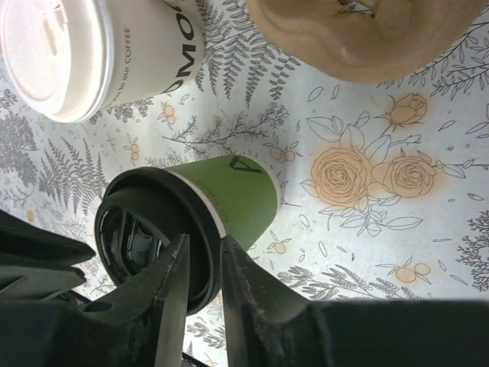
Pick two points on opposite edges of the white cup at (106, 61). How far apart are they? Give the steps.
Real span ~ 13.3 cm
Edge pixels: (5, 61), (202, 61)
Apparent span = 202 - 5 = 197 px
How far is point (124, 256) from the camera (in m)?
0.20
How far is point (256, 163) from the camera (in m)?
0.25
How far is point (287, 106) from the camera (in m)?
0.24
